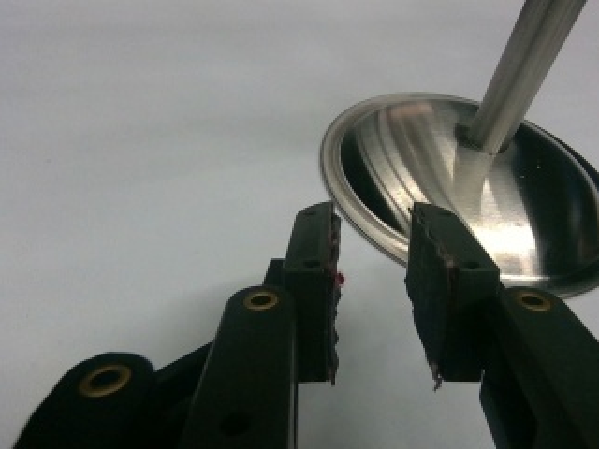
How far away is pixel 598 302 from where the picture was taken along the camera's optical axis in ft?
0.481

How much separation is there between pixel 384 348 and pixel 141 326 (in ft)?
0.249

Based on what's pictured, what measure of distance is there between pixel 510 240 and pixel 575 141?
4.57 inches

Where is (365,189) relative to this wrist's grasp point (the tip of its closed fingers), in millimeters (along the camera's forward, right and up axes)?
(64, 9, 17)

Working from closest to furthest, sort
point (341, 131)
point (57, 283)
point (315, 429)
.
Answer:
point (315, 429) → point (57, 283) → point (341, 131)

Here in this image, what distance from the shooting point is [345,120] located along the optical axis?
0.697ft

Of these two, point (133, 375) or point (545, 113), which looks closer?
point (133, 375)

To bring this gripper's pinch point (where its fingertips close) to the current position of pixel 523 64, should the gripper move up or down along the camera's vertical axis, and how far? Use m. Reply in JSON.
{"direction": "up", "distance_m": 0.064}

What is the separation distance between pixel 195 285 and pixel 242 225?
0.031m

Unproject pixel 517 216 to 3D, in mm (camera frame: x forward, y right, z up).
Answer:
(169, 95, 4)

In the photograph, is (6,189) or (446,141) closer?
(6,189)

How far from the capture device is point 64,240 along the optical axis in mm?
149

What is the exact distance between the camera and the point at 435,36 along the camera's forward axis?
0.315 m

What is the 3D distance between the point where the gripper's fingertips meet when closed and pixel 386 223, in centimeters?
5.4

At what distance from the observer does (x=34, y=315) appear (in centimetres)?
12.9

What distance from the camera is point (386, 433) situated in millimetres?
111

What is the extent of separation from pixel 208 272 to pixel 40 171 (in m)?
0.087

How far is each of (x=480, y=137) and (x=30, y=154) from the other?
7.57 inches

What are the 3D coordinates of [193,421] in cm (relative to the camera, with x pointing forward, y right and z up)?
(4.8, -1.2, -2.3)

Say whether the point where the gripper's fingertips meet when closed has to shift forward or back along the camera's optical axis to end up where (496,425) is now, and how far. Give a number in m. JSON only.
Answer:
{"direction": "back", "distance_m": 0.043}

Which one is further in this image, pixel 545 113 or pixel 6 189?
pixel 545 113

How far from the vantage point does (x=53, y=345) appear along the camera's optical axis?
12.3cm

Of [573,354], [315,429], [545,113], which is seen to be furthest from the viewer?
[545,113]

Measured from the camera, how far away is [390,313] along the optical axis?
13.7 centimetres

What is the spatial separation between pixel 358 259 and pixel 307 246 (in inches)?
3.00

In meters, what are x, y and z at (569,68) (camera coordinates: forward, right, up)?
(0.301, 0.213, 0.123)

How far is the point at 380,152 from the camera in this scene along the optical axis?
0.193m
